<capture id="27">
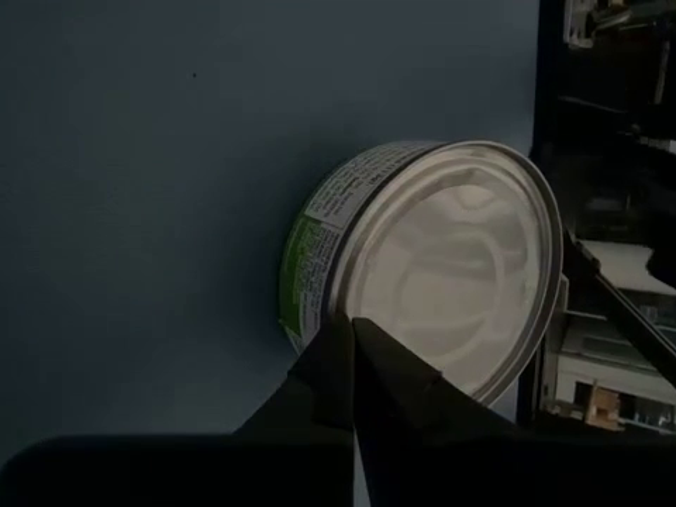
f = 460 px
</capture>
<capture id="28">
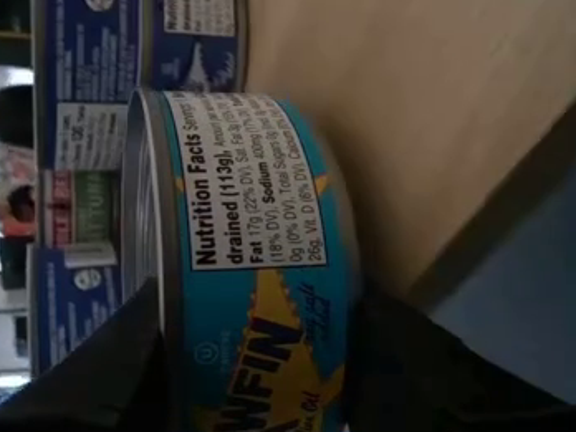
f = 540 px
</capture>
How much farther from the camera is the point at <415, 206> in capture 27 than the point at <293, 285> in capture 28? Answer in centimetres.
4cm
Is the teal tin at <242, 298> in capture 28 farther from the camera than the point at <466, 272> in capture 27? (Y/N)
N
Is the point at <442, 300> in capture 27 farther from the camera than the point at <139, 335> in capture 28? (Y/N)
Y
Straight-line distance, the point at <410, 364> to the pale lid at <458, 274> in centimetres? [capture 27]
7cm
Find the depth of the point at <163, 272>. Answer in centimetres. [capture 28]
8cm
